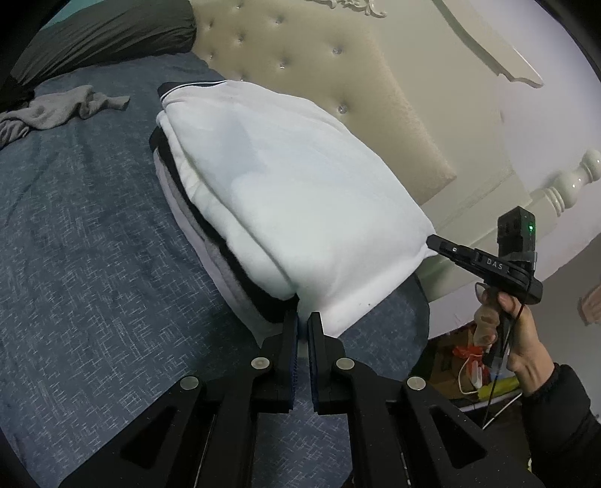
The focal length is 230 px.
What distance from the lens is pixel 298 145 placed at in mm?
205

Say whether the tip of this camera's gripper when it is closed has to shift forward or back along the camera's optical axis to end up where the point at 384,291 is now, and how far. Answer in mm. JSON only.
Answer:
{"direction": "forward", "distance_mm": 52}

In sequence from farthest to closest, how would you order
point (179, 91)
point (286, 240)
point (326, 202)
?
point (179, 91) → point (326, 202) → point (286, 240)

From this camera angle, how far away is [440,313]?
57.8 cm

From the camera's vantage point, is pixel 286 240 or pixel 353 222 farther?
pixel 353 222

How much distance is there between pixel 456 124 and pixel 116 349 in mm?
575

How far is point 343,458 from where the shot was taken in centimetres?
21.1

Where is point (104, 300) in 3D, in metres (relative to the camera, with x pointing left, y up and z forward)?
(0.207, -0.044, 0.186)

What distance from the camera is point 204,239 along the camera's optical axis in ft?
0.771

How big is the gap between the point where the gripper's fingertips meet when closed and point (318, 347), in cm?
4.1

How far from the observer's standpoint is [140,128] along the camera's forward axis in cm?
30.8

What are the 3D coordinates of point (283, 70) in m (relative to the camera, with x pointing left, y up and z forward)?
(0.035, 0.418, 0.400)

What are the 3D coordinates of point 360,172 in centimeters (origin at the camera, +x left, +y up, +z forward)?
(-6.0, 8.6, 22.0)

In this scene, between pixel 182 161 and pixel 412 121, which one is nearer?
pixel 182 161

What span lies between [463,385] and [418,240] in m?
1.086

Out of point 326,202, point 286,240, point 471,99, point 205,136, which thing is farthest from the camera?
point 471,99

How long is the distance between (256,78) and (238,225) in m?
0.524

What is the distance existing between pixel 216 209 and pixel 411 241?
18.0 cm

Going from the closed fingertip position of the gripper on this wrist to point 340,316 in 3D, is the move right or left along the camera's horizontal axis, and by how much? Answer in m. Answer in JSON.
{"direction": "right", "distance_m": 0.026}

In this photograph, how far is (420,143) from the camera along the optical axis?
343mm

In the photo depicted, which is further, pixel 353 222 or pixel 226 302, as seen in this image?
pixel 226 302

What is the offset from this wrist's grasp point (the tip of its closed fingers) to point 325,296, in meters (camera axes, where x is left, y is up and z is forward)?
(-0.014, 0.014, 0.000)

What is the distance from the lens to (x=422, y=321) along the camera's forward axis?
406mm

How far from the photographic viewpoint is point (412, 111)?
0.326 meters

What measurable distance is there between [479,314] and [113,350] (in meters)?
0.420

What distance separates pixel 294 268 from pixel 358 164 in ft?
0.549

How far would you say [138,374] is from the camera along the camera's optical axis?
0.560 ft
